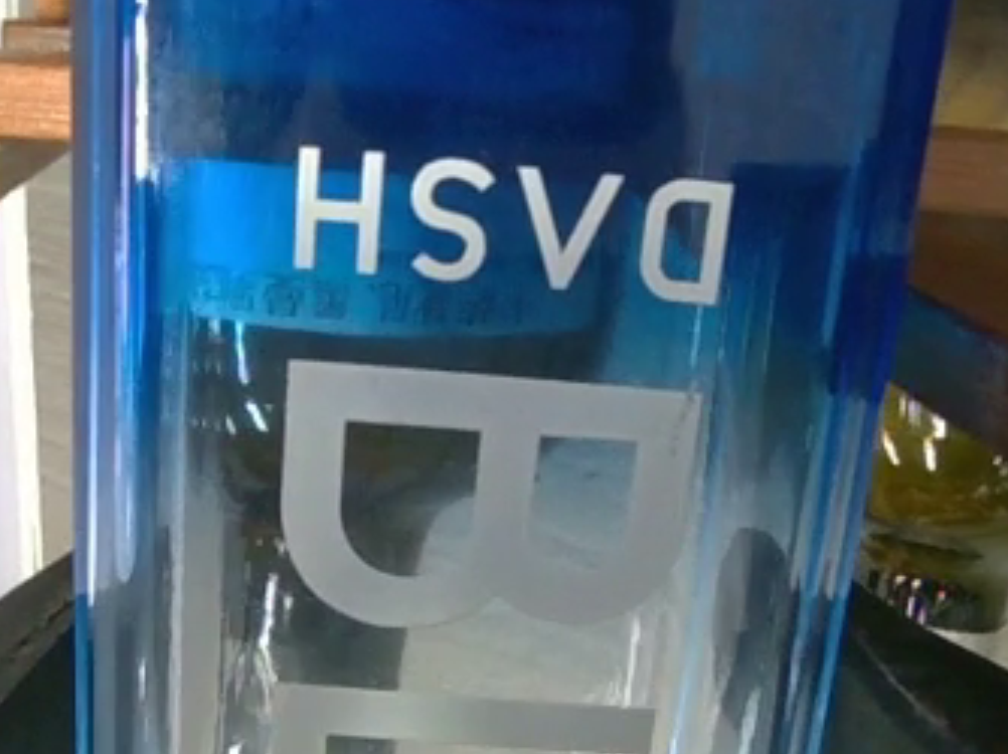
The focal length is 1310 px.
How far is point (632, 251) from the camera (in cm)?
8.6
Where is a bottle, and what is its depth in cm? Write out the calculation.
Location: (508, 107)
Opposite edges: (86, 380), (879, 380)
Apparent size = 879 − 86 = 793 px
True size ≈ 5.5 cm
Depth = focal length × true size ÷ apparent size = 1310 × 5.5 ÷ 793 = 9.1 cm
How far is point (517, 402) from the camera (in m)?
0.089
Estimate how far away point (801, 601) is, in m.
0.095
